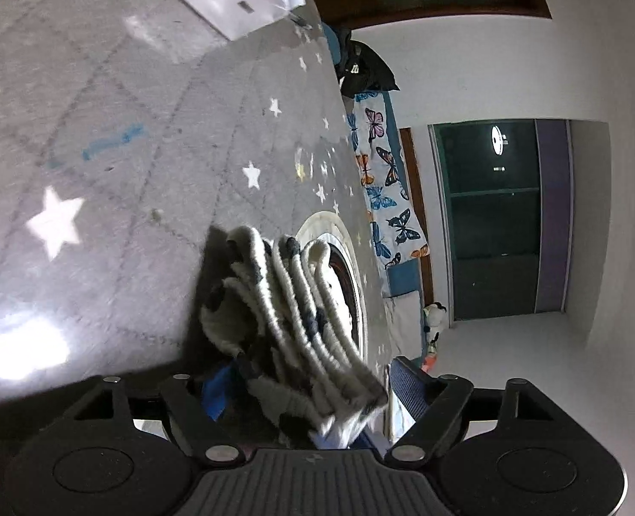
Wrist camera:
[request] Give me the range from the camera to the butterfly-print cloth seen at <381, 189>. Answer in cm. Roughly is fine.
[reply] ~197 cm
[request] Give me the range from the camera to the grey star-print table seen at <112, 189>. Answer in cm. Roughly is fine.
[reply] ~11 cm
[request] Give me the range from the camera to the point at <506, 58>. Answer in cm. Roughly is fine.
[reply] ~160 cm
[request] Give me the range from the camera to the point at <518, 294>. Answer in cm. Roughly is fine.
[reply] ~292 cm
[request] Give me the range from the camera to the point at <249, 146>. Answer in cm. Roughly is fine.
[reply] ~23 cm
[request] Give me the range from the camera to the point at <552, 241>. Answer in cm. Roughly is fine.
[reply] ~257 cm
